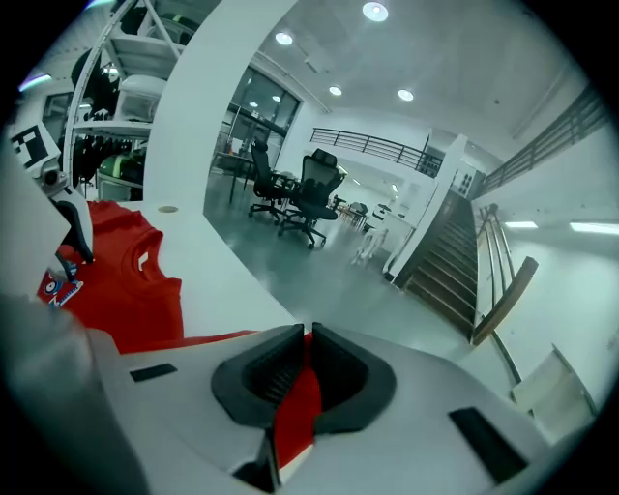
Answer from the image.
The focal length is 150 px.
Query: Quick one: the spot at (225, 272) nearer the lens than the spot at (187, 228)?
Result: yes
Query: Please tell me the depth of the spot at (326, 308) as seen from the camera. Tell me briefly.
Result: Around 100 centimeters.
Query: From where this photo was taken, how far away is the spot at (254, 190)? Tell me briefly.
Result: 196 centimeters from the camera.
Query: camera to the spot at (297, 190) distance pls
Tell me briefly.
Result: Approximately 165 centimeters.
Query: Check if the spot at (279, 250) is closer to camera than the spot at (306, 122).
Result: yes
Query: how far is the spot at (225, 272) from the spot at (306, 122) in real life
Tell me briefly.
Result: Roughly 745 centimeters in a straight line.
